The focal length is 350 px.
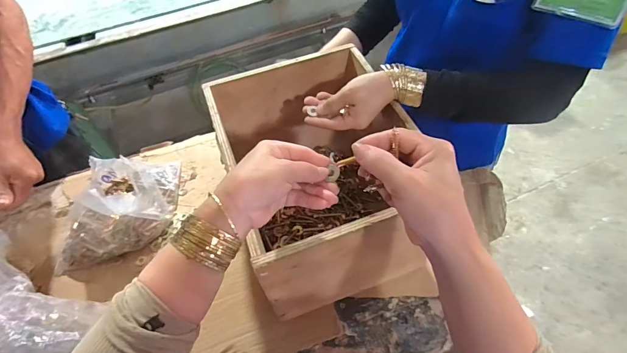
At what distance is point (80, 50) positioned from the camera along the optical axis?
1.344m

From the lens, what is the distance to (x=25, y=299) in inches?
20.61

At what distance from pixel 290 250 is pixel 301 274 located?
77 millimetres

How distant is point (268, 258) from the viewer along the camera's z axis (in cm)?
37.8

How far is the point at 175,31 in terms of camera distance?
1.462 meters

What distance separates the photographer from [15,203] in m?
0.586

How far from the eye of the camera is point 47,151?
2.490 ft

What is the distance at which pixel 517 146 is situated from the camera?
6.068 feet

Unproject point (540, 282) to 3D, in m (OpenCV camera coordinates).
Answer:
(0.962, 0.450, 1.486)

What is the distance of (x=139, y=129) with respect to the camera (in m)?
1.971

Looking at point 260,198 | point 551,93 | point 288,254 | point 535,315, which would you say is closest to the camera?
point 260,198

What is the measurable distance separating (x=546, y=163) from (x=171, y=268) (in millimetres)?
1994

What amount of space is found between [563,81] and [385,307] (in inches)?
16.66

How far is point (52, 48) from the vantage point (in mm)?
1332

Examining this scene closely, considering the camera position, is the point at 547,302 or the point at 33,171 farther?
the point at 547,302

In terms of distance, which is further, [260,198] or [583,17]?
[583,17]

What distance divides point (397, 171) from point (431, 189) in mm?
29

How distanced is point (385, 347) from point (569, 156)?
1.801 meters

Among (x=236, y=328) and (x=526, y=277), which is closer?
(x=236, y=328)

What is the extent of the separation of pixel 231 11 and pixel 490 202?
1291mm

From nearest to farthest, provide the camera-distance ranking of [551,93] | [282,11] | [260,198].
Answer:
[260,198] → [551,93] → [282,11]

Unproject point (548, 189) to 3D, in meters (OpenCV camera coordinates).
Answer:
(1.108, 0.062, 1.650)

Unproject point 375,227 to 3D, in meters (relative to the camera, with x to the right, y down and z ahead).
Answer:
(0.071, 0.059, 0.401)
